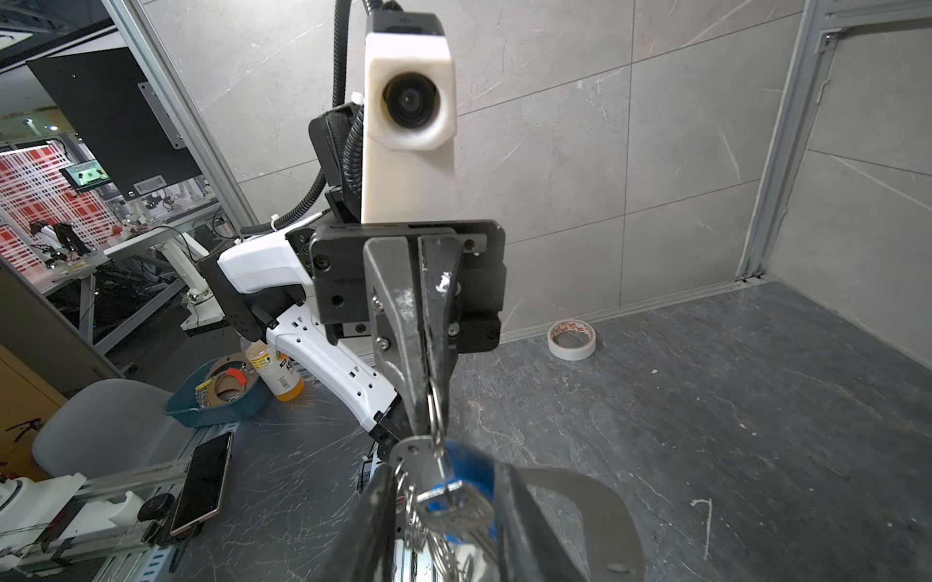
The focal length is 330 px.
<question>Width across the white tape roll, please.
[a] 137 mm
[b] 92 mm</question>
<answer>[b]</answer>
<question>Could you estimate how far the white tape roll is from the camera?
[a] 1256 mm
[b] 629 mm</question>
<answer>[b]</answer>
